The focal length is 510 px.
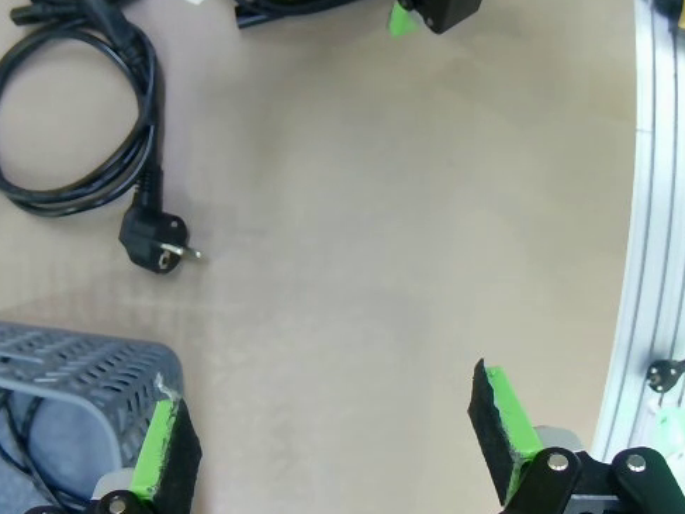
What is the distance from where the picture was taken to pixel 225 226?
0.32 meters

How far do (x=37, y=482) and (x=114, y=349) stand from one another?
6.17 inches

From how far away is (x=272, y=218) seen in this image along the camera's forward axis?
31.9 centimetres

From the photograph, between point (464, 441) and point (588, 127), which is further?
point (464, 441)

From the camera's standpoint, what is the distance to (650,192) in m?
0.46

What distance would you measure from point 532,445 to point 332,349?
0.23m

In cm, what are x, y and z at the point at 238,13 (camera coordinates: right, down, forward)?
(-6.6, -15.4, 29.4)

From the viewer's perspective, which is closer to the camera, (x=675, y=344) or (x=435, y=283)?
(x=435, y=283)

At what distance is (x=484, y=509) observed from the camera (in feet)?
1.12

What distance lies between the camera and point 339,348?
0.33m

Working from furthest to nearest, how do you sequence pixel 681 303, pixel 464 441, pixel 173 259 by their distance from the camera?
1. pixel 681 303
2. pixel 464 441
3. pixel 173 259

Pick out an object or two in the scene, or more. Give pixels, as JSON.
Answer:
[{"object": "cable", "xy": [17, 435]}, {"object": "power cord coil", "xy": [47, 203]}]

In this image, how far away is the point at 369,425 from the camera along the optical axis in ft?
1.09

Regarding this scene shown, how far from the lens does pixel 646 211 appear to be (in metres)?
0.46

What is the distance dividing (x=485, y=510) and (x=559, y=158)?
0.26 meters

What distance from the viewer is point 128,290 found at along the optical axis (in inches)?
12.82

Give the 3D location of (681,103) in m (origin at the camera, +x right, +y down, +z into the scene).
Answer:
(0.360, -0.165, 0.443)

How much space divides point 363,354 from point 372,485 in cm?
10.0
